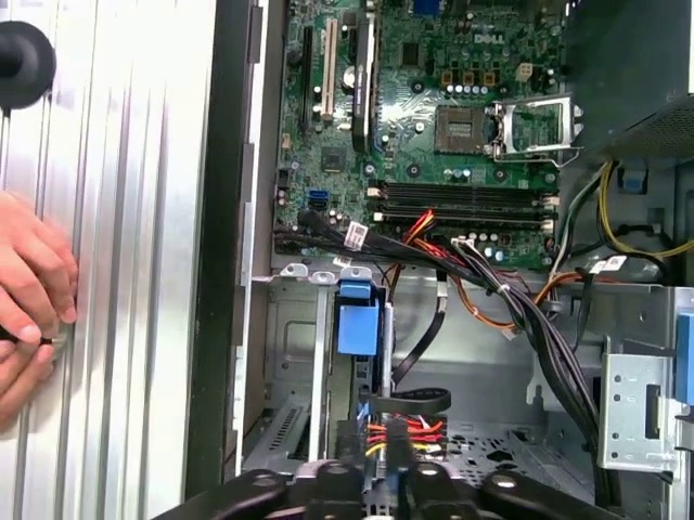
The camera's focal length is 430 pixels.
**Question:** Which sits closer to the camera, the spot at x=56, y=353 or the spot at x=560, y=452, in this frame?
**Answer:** The spot at x=560, y=452 sits closer.

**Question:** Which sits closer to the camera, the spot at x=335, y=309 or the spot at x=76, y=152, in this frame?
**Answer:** The spot at x=335, y=309 sits closer.

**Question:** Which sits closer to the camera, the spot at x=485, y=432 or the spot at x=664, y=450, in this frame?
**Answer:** The spot at x=664, y=450 sits closer.

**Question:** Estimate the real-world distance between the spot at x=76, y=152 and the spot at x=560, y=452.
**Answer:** 0.506 m or so.

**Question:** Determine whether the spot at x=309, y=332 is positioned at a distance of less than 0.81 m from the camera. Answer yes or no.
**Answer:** Yes

